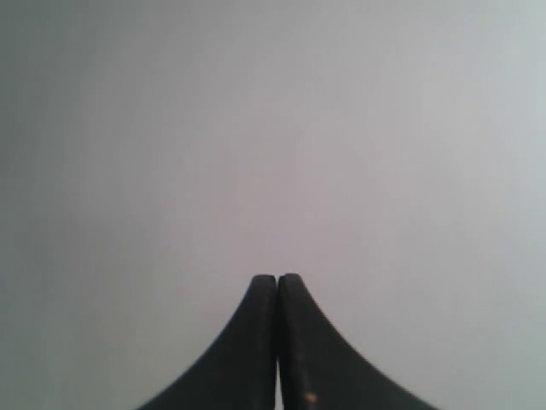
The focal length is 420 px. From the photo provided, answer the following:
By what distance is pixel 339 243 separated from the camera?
27.94 inches

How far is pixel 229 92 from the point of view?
2.440 ft

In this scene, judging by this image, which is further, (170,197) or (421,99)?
(170,197)

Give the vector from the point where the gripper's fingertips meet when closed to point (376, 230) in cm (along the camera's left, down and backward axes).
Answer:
(-17.3, 3.7, -58.1)

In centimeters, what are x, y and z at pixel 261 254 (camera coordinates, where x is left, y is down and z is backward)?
(1.8, 11.5, -72.7)

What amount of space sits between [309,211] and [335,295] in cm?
14.6

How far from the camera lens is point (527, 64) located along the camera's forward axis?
26.35 inches

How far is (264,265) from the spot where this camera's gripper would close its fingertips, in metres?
0.61

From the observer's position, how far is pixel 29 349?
0.77 metres

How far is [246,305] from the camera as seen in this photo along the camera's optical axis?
9.6 cm

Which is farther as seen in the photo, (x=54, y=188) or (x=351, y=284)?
(x=54, y=188)

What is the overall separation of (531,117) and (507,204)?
0.14 m

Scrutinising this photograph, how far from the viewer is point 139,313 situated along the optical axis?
0.75 m

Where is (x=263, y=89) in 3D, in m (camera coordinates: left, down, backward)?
(0.015, -0.172, -0.735)

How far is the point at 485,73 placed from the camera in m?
0.68

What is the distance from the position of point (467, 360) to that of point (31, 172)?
0.82 metres

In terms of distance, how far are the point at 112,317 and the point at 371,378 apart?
2.549ft

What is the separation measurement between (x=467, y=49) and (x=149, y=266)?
2.118ft

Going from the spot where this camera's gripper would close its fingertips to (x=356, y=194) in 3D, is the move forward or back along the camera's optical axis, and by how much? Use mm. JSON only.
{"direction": "forward", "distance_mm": 589}

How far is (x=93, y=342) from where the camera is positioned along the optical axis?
0.76 meters

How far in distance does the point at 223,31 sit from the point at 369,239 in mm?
439

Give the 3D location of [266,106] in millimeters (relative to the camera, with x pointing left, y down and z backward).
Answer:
(9, -142, -735)

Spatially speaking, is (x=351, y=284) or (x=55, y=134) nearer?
(x=351, y=284)

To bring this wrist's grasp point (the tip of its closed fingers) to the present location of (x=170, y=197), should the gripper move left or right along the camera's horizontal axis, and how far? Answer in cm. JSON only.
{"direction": "left", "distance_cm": 18.3}

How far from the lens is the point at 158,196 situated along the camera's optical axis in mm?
754
